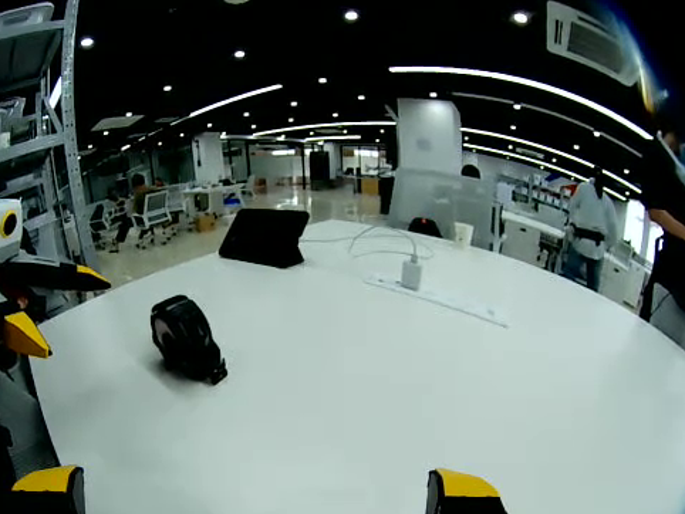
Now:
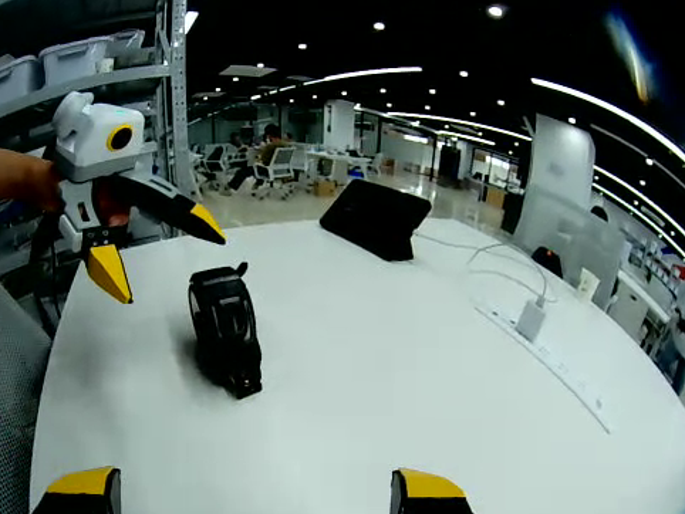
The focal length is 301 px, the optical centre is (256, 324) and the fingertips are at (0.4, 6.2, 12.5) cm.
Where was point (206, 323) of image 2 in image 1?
[177, 334]
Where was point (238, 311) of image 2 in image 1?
[199, 321]
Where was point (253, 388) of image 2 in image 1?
[221, 374]
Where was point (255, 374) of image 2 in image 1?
[219, 364]
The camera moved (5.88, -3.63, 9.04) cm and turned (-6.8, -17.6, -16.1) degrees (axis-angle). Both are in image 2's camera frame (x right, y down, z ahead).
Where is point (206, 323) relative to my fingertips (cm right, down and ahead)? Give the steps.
Same point in image 1: (177, 334)
Lens distortion: small
With the camera's turn undone = (177, 334) rotated by (6.8, 17.6, 16.1) degrees = (275, 290)
Parallax in x = 275 - 206 = 69 px
Pixels from centre = 275 - 256 = 19 px
Depth = (focal length * move right - pixels from centre * move ahead) / parallax = (301 * 5.88 - 19 * 9.04) / 69 = (1769.88 - 171.76) / 69 = 1598.12 / 69 = 23.2 cm
Right of the camera = (x - centre x) * depth / focal length = (206 - 256) * 23.2 / 301 = -3.9 cm
Down from the camera = (y - centre y) * depth / focal length = (323 - 324) * 23.2 / 301 = -0.1 cm
From the fingertips = (right, down, depth) - fingertips = (-3.9, -0.1, 23.2) - (0.4, 6.2, 12.5) = (-4.3, -6.3, 10.7) cm
Is that point where the fingertips would close? no
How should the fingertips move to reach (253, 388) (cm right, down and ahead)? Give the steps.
Same point in image 1: (221, 374)
Lens distortion: small
With the camera's turn undone = (221, 374) rotated by (6.8, 17.6, 16.1) degrees = (306, 340)
Parallax in x = 306 - 253 = 53 px
Pixels from centre = 306 - 256 = 50 px
Depth = (focal length * move right - pixels from centre * move ahead) / parallax = (301 * 5.88 - 50 * 9.04) / 53 = (1769.88 - 452) / 53 = 1317.88 / 53 = 24.9 cm
Right of the camera = (x - centre x) * depth / focal length = (253 - 256) * 24.9 / 301 = -0.2 cm
Down from the camera = (y - centre y) * depth / focal length = (388 - 324) * 24.9 / 301 = 5.3 cm
From the fingertips = (right, down, depth) - fingertips = (-0.2, 5.3, 24.9) - (0.4, 6.2, 12.5) = (-0.6, -0.9, 12.4) cm
Is that point where the fingertips would close? no
